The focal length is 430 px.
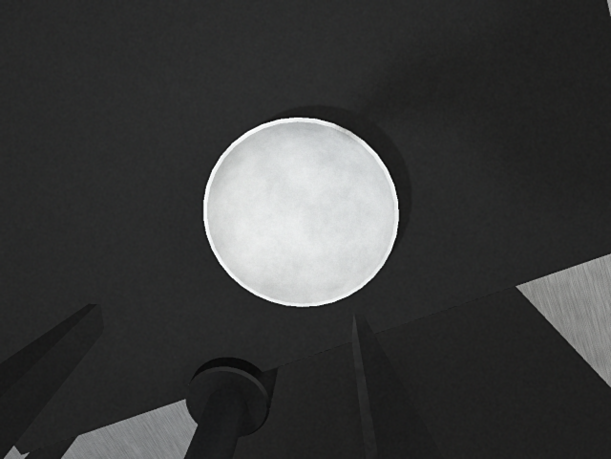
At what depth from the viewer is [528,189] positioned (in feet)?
1.254

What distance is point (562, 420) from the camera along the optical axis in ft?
2.187

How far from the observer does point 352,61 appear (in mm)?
360

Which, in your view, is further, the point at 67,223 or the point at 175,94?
the point at 67,223

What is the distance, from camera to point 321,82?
36.6 centimetres

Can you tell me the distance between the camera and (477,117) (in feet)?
1.203

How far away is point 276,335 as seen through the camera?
443 millimetres

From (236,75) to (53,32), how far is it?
16.0 cm

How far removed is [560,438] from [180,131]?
68.3 centimetres

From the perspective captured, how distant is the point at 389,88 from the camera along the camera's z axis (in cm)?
36.4

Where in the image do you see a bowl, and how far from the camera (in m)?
[301, 211], 0.398 m

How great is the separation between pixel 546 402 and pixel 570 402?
3.4 centimetres

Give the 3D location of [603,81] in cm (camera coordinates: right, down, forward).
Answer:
(24.4, -12.1, 35.2)

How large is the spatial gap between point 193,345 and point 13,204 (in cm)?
22.4

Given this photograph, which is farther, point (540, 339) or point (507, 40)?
point (540, 339)

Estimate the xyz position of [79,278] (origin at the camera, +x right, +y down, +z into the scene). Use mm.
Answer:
(-230, 50, 438)

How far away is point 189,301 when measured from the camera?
17.24 inches

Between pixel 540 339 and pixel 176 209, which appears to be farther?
pixel 540 339
